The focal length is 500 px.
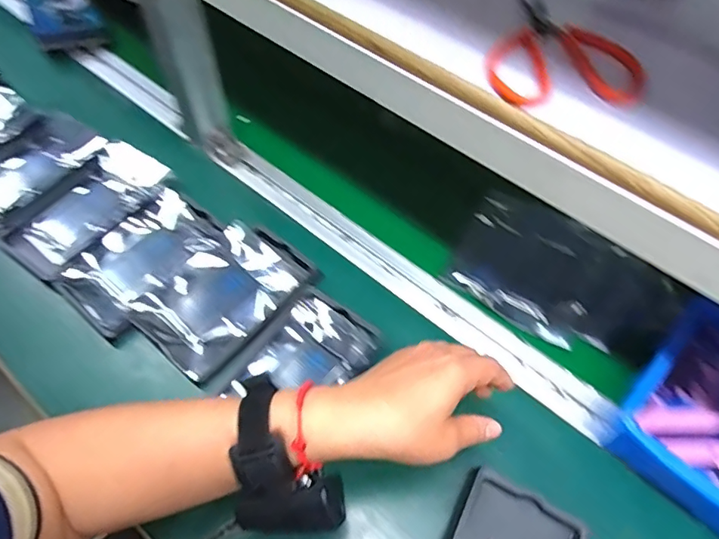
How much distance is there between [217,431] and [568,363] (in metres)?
0.333

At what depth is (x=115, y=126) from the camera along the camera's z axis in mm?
686

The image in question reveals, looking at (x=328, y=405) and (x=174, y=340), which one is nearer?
(x=328, y=405)

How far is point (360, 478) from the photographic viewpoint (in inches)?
16.61

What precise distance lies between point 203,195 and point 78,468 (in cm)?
46.1

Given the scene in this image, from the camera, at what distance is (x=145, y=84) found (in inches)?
28.14

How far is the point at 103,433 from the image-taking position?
0.321 meters

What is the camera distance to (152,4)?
1.500 ft

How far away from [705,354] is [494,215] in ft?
0.778

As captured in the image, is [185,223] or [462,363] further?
[185,223]

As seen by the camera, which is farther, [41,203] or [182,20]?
[41,203]

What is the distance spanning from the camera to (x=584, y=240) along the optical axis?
526 mm

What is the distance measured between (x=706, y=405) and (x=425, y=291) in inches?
10.52

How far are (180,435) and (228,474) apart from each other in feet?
0.129

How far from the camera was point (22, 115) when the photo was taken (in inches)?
23.96

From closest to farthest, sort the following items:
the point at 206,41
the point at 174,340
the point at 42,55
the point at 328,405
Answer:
the point at 328,405 → the point at 174,340 → the point at 206,41 → the point at 42,55

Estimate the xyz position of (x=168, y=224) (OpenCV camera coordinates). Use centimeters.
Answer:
(-20.3, -4.8, 53.9)

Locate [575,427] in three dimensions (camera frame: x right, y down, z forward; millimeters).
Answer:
(192, 141, 446)

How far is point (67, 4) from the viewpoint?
0.709 metres

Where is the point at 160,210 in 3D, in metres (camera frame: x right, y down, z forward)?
(-0.212, -0.062, 0.539)

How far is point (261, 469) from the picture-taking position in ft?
1.007

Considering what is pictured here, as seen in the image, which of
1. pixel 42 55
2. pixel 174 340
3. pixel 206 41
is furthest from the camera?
pixel 42 55

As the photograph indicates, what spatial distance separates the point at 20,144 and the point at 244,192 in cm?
26.5
